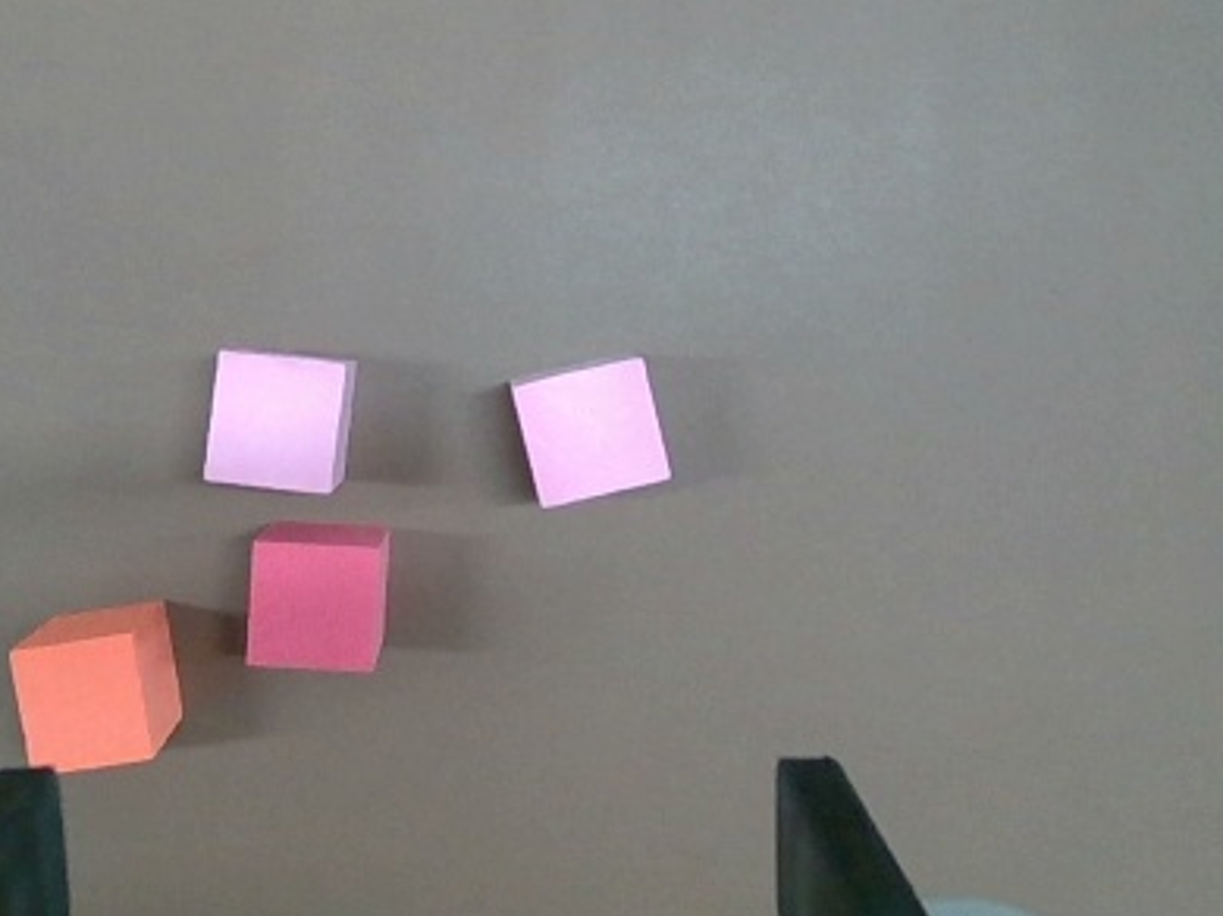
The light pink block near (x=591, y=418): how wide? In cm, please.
Best guess: 6 cm.
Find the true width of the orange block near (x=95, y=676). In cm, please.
I'd estimate 8 cm.
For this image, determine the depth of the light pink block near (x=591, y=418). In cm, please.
I'd say 57 cm.
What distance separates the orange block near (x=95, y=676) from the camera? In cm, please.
The camera is 57 cm from the orange block near (x=95, y=676).
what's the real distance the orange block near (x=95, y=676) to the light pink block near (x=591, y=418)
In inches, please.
It comes to 10 in.
